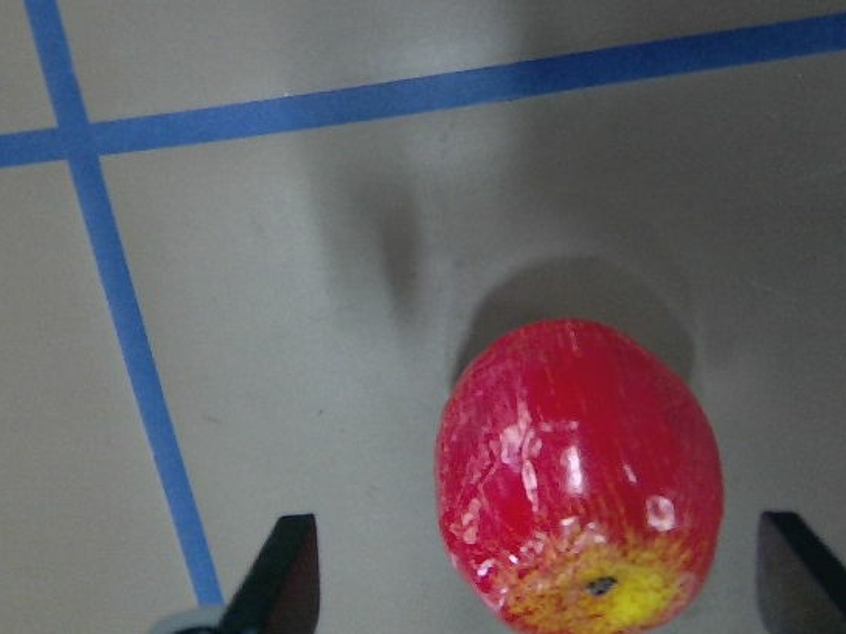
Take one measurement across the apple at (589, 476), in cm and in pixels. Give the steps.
Actual size ≈ 7.4 cm
Edge pixels: (435, 476), (721, 476)
Apparent size = 721 − 435 = 286 px
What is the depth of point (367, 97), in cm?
20.6
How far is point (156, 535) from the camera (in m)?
0.251
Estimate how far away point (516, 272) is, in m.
0.219
